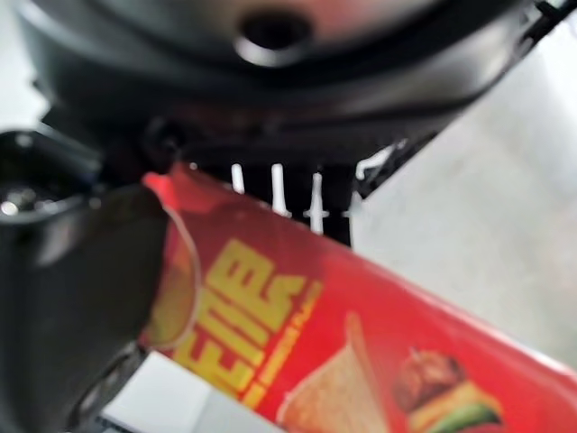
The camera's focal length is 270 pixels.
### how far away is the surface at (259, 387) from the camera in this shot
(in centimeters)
8.2 cm

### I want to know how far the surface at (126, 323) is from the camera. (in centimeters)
7.6 cm

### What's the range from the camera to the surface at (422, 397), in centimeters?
7.5 cm

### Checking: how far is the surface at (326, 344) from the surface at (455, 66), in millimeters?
72 mm

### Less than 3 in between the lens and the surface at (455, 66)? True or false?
True

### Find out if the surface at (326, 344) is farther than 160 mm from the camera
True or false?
False

